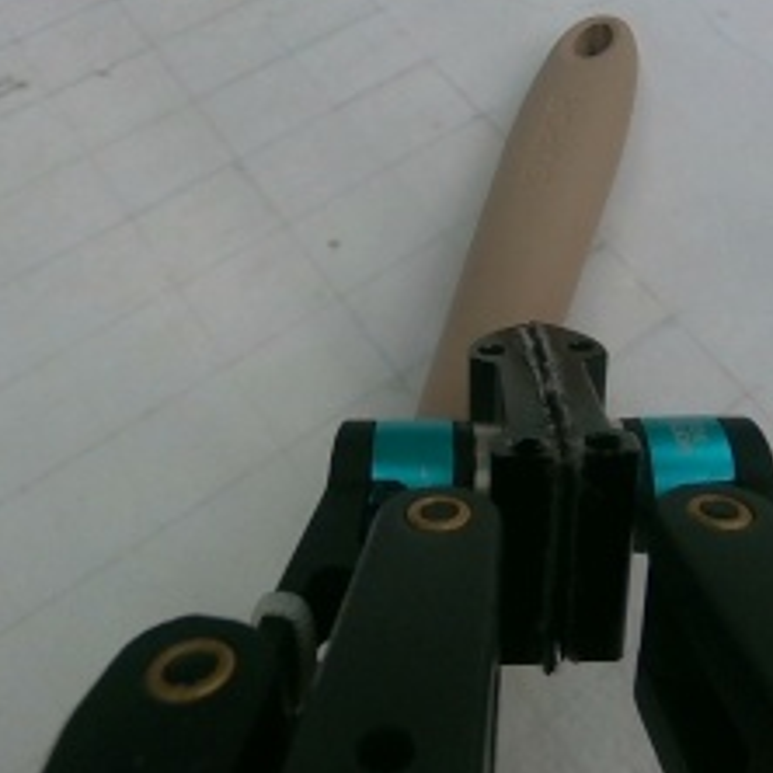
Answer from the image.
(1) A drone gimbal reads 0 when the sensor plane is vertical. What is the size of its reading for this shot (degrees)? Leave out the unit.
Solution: 67
